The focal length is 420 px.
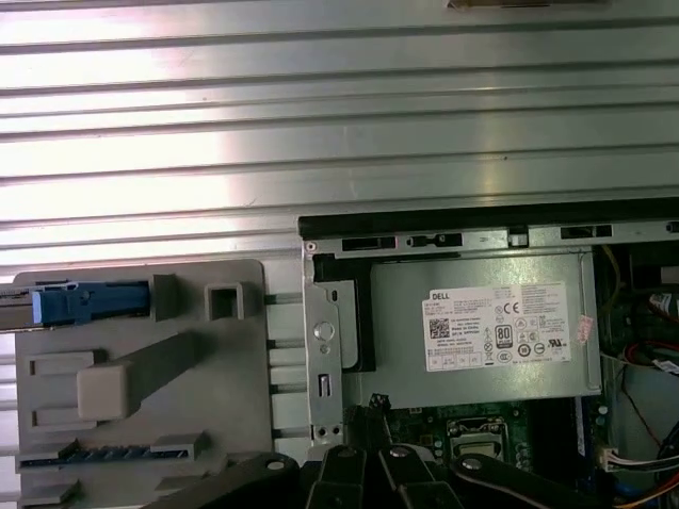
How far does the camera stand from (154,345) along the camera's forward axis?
0.299 metres

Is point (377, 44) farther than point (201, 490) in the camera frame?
Yes

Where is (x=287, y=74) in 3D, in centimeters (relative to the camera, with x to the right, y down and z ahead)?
(-4.7, -16.4, 38.3)

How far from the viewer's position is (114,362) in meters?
0.240

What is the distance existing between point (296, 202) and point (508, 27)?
254 millimetres

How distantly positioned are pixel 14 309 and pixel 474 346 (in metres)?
0.242

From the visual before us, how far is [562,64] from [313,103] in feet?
0.763

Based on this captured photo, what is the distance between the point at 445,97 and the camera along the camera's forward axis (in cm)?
38.6

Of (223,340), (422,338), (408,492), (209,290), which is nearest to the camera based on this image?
(408,492)

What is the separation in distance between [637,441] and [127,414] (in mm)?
405

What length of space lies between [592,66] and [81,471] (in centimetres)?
58.2

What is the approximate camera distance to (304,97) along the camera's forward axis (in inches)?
15.07

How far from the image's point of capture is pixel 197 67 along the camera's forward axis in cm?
38.1

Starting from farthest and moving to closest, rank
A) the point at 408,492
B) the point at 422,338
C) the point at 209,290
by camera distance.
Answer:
the point at 209,290, the point at 422,338, the point at 408,492

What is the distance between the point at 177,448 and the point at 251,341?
103 mm

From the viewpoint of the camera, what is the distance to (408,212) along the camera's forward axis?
0.691ft

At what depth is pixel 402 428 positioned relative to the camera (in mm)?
355

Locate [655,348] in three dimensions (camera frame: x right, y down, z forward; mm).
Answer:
(253, 76, 336)

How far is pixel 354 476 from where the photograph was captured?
104 millimetres

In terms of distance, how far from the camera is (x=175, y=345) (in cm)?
32.7

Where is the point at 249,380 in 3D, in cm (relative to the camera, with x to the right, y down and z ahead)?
(-7.8, 11.0, 36.6)

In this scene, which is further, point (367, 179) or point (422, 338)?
point (367, 179)
